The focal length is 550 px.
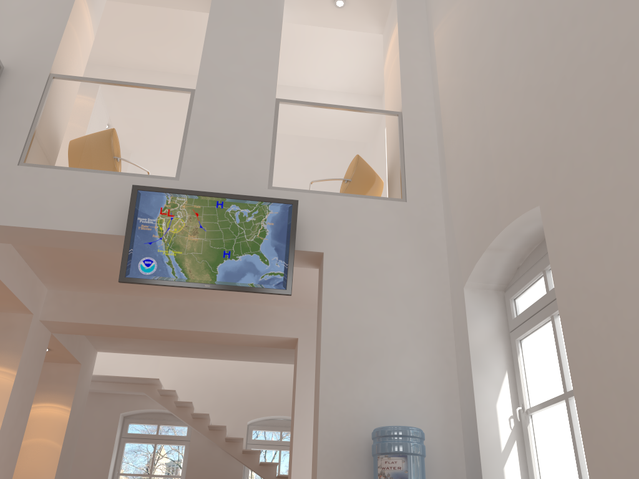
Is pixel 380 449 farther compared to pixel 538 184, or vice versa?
pixel 380 449

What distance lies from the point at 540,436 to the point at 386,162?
9.05ft

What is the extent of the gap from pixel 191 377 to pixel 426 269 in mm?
6928

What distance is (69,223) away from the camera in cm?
467

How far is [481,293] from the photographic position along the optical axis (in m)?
4.51

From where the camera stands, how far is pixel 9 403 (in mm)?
6080

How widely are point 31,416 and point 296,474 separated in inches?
170

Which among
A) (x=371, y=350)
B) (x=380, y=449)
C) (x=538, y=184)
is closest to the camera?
(x=538, y=184)

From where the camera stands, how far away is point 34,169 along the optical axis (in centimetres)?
487

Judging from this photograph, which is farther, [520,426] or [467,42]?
[467,42]

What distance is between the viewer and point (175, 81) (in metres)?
8.41

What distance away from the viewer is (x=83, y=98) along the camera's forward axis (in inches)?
209

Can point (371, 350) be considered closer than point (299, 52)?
Yes

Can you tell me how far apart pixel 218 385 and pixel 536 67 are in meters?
8.58

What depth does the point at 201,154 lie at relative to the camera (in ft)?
16.9

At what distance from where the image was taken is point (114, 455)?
9.84m

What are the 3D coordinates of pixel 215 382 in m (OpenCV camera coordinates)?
(-1.97, 2.71, 10.48)

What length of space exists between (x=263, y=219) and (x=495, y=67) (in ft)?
7.20

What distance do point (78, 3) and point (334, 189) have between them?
3.52 metres

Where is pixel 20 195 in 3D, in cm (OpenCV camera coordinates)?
(-256, -38, 473)

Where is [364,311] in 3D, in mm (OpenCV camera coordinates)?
(379, 603, 4634)

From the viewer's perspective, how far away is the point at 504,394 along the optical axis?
13.6ft

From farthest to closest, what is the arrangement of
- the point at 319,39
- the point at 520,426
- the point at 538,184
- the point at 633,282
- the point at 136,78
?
the point at 136,78 → the point at 319,39 → the point at 520,426 → the point at 538,184 → the point at 633,282
